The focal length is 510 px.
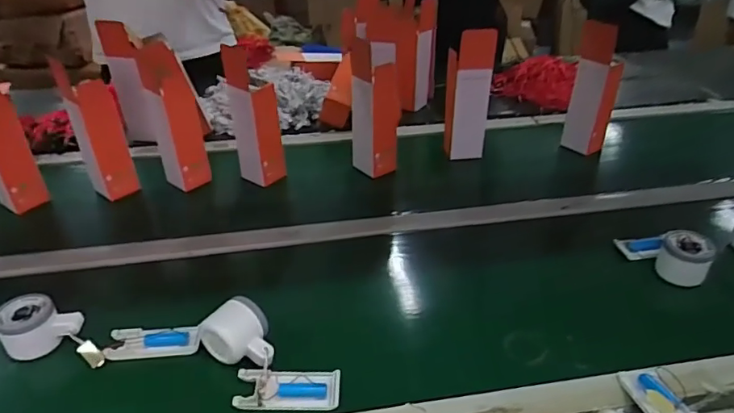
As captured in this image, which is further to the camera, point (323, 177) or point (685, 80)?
point (685, 80)

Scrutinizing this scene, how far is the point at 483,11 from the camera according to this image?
139.2cm

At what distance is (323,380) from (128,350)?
0.762 ft

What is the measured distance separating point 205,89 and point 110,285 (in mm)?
489

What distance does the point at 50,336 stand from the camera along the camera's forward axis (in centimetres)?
59.0

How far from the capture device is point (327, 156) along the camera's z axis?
1111mm

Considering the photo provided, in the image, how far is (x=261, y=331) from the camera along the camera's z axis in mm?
564

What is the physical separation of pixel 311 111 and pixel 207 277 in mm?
416

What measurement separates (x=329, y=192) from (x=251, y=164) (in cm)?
25.8

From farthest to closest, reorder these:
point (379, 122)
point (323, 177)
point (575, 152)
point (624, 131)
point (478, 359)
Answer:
point (478, 359), point (624, 131), point (323, 177), point (575, 152), point (379, 122)

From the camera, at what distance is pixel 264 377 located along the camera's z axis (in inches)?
20.92

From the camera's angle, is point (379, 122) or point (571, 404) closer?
point (571, 404)

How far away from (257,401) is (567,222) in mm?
812

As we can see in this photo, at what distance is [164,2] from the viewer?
1234 mm

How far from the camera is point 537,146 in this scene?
42.37 inches

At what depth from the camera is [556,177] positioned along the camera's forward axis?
1.05 metres

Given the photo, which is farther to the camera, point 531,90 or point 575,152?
point 531,90

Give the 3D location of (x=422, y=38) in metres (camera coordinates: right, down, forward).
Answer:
(0.120, -0.365, 1.118)

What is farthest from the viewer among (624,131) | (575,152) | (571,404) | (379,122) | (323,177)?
(624,131)

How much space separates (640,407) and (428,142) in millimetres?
817

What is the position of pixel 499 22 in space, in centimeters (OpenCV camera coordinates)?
(36.0, -49.8, 139.6)

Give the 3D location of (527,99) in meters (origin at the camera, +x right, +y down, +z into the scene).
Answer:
(0.381, -0.253, 1.218)

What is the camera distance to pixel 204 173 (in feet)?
2.99
